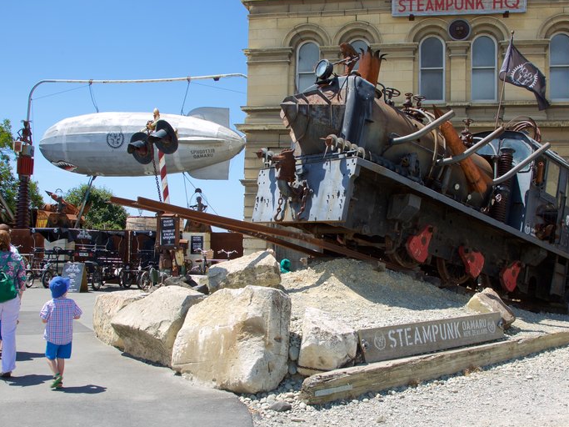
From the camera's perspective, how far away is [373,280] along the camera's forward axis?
9.47 metres

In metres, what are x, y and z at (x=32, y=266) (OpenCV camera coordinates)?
(-8.46, 1.77, 21.88)

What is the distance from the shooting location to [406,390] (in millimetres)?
6611

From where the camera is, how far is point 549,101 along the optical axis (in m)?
18.9

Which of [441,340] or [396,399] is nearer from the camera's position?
[396,399]

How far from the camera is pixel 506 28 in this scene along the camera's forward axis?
18.9 m

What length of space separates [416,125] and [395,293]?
3.13m

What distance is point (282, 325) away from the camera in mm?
6545

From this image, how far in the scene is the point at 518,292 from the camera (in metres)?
13.1

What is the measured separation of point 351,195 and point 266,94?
39.4 feet

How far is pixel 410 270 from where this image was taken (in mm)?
10615

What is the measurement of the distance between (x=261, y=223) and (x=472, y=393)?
16.3 feet

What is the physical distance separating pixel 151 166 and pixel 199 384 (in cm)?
2483

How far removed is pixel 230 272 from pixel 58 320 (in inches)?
105

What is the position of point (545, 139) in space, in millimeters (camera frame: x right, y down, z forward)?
(7815, -2209, 18638)

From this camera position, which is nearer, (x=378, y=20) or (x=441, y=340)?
(x=441, y=340)

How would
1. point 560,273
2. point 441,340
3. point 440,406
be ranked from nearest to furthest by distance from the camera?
point 440,406, point 441,340, point 560,273

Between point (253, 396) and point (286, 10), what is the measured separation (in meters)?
16.4

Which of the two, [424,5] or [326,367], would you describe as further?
[424,5]

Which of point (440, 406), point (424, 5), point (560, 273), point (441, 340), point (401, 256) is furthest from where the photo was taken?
point (424, 5)

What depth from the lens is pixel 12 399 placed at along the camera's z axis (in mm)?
6022

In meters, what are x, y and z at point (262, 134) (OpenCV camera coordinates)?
(-0.71, -2.51, 20.34)

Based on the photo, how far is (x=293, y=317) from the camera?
7.50 metres
